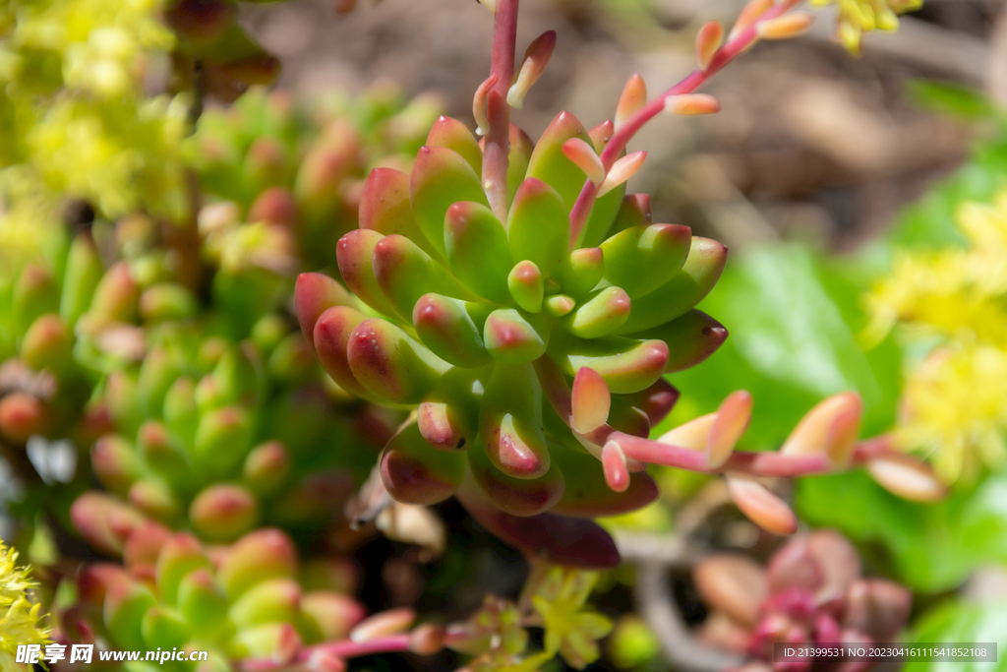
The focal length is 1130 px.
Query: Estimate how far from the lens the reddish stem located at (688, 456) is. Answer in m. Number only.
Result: 0.14
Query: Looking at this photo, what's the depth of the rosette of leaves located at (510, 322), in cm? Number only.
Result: 15
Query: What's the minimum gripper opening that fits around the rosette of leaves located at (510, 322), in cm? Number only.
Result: 6
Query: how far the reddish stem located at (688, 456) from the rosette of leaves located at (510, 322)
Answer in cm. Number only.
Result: 3
